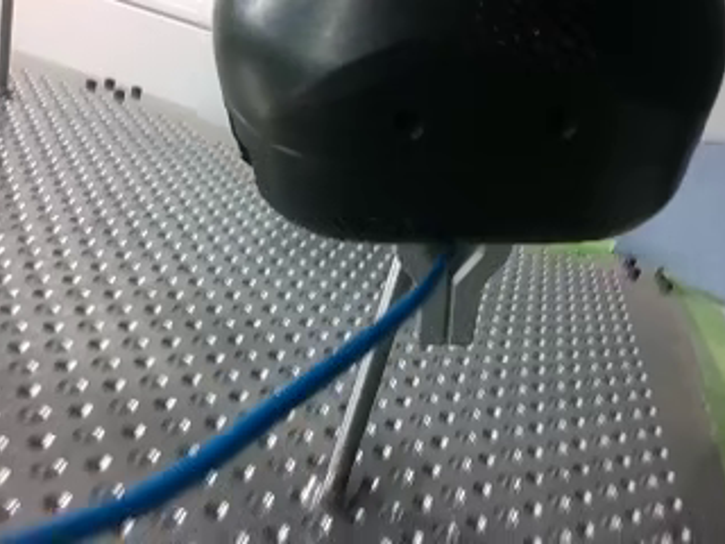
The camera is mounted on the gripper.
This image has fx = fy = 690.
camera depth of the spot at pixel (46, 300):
30.0 centimeters
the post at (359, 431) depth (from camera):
22.2 centimeters
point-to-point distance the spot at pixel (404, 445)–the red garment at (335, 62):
No red garment in view
